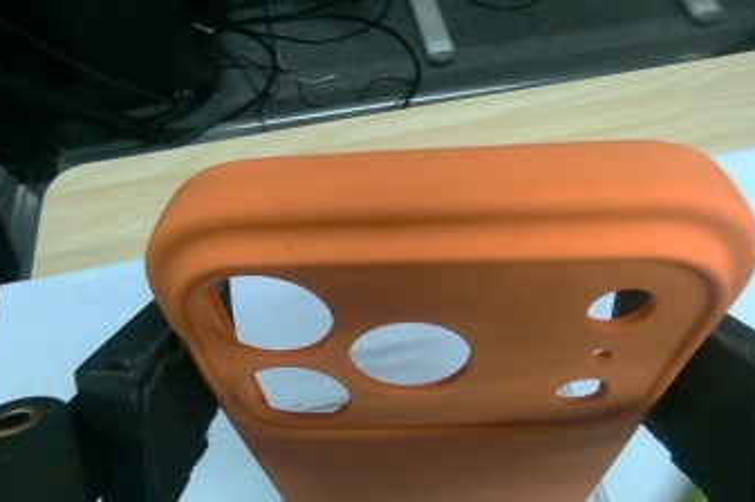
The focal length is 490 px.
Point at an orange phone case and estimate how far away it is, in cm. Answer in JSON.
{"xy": [476, 240], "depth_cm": 5.2}
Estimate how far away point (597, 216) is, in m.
0.05
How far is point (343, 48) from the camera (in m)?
1.34
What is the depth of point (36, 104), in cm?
106.0
